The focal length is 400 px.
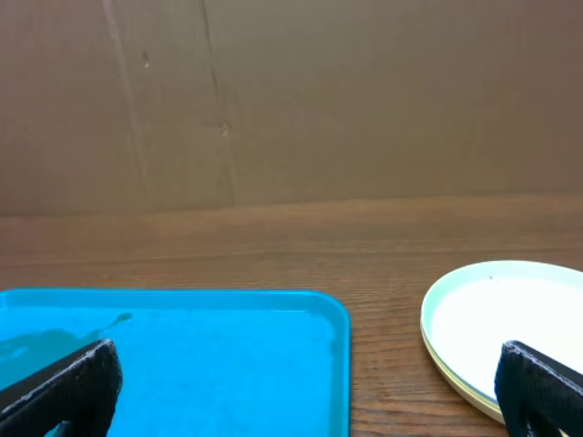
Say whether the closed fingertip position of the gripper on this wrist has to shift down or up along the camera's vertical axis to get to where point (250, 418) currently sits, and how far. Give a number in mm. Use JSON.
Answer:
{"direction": "down", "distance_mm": 110}

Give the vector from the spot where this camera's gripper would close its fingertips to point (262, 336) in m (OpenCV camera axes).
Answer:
(-0.029, 0.074, 0.266)

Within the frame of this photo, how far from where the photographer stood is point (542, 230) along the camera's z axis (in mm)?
485

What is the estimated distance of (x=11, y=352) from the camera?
1.240 ft

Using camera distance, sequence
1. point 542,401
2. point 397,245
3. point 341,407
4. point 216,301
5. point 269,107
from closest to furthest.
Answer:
point 542,401
point 341,407
point 216,301
point 397,245
point 269,107

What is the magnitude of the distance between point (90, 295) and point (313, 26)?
43.8cm

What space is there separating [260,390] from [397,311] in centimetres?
15.0

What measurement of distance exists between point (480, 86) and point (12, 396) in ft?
1.999

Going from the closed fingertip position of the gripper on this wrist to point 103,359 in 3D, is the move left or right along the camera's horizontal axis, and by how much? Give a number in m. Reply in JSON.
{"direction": "left", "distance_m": 0.046}

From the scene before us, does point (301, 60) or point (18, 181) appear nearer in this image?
point (301, 60)

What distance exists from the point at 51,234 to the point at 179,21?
14.89 inches

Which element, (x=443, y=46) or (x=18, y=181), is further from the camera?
(x=18, y=181)

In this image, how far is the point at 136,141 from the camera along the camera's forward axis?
2.081ft

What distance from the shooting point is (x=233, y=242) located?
1.781ft

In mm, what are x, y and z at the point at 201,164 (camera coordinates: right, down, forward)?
(-144, -87, 638)

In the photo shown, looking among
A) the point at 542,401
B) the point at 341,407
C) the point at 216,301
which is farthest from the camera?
the point at 216,301

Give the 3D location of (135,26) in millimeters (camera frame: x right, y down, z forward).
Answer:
(-220, -273, 561)

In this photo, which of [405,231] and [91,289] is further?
[405,231]

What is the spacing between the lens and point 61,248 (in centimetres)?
57.6

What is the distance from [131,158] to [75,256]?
18.3 cm

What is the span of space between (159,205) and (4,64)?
306 millimetres

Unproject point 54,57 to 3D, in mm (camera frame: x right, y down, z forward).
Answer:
(-352, -239, 592)

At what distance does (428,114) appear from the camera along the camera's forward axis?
1.860 feet

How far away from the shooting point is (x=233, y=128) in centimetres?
60.7

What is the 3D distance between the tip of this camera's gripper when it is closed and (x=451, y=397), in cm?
24.0

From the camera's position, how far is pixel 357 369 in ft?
1.043

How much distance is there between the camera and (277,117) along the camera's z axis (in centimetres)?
59.3
